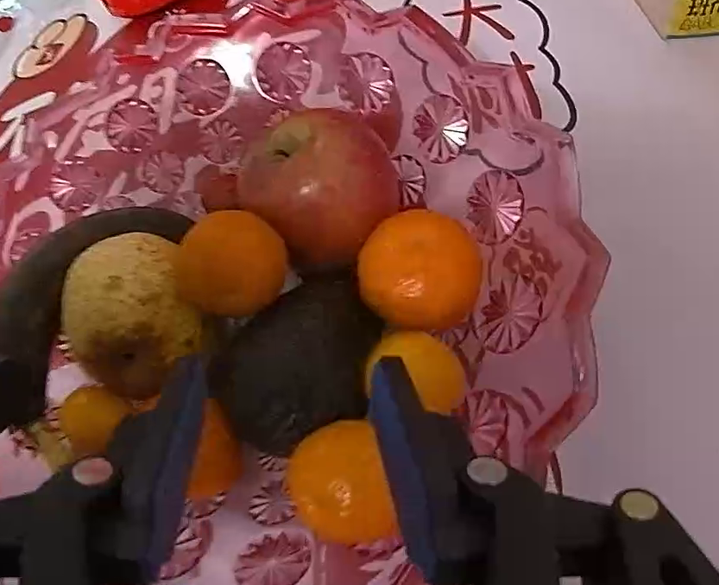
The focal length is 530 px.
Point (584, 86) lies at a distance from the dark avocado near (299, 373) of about 219 millimetres.
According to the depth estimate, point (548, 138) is 177 millimetres from the camera.
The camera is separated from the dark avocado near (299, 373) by 178 millimetres.
